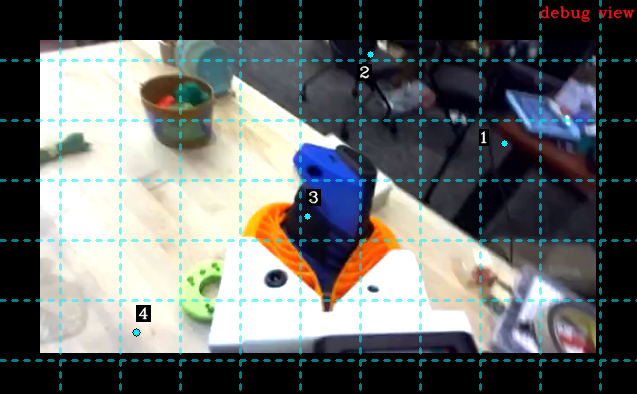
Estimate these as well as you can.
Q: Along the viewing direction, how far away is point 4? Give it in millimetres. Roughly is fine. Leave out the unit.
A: 412
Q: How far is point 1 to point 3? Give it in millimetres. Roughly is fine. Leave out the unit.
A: 3143
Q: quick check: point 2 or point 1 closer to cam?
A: point 2
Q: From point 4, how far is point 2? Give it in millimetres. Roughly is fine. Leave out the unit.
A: 2062
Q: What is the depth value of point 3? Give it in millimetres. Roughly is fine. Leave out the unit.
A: 171
